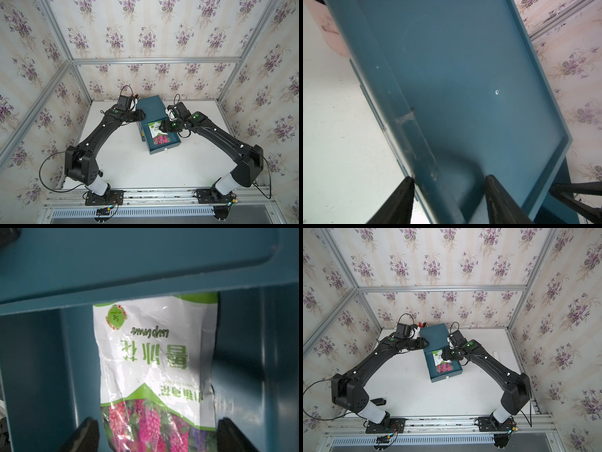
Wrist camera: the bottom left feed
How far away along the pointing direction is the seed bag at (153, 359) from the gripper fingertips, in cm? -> Roughly 5.3 cm
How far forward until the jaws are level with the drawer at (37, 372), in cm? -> Roughly 6.3 cm
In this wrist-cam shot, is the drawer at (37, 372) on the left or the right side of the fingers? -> Left
